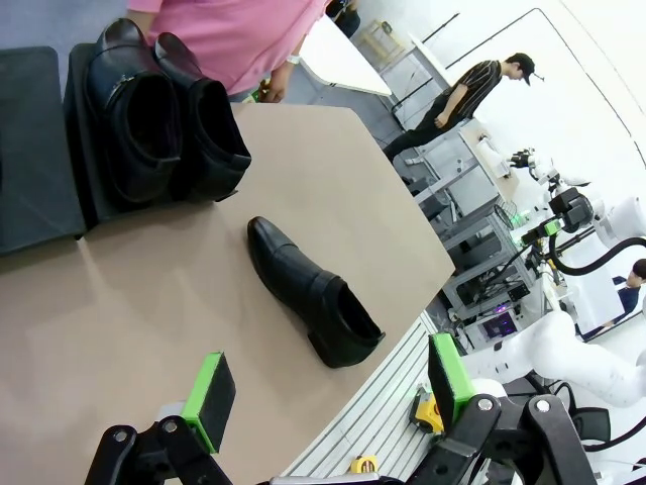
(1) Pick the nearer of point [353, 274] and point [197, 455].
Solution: point [197, 455]
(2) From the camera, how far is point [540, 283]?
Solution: 2244 millimetres
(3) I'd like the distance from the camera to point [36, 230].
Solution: 290 millimetres
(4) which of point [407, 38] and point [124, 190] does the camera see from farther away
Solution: point [407, 38]
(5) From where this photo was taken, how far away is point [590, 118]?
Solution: 2984 millimetres
